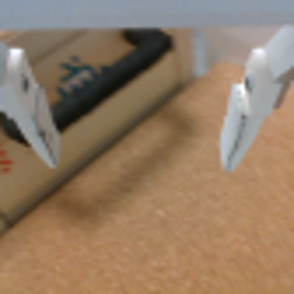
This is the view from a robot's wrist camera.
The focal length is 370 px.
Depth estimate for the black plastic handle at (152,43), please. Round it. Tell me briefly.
Looks like 44 cm.

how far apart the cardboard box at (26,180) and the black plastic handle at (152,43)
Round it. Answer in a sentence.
It's about 24 cm.

